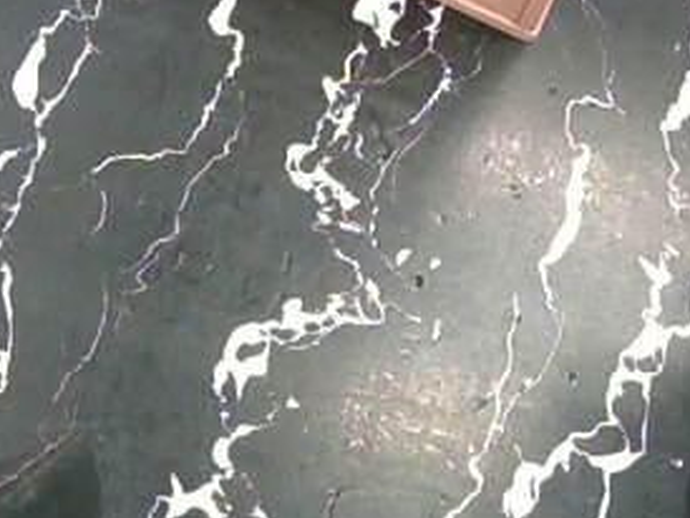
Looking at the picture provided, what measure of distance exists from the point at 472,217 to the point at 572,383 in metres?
0.070

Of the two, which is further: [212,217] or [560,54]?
[560,54]

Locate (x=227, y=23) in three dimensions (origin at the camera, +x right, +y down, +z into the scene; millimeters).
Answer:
(-42, -85, 371)

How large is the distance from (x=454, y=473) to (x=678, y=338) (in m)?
0.097

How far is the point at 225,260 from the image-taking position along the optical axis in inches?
13.67

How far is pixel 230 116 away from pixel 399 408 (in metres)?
0.120

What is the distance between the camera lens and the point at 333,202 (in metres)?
0.355

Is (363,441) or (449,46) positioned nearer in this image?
(363,441)

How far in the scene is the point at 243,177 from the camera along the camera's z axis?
0.356 meters

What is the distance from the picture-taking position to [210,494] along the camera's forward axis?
32.6 centimetres

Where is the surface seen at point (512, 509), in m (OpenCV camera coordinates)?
(0.058, 0.086, 0.331)

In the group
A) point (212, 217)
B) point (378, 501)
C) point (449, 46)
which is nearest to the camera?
point (378, 501)

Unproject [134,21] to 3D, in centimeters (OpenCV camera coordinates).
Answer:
(-7.5, -8.5, 36.8)

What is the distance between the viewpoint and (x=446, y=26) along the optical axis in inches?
14.84

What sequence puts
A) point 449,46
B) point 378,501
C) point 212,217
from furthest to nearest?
point 449,46, point 212,217, point 378,501

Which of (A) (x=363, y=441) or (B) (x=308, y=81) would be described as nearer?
(A) (x=363, y=441)

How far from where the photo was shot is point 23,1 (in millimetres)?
367

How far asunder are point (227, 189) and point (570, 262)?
0.411 feet

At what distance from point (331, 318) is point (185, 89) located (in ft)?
0.322

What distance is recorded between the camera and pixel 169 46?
367mm

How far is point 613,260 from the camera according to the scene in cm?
35.7

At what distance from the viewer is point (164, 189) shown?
352mm

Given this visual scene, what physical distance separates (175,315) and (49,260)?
0.153 feet
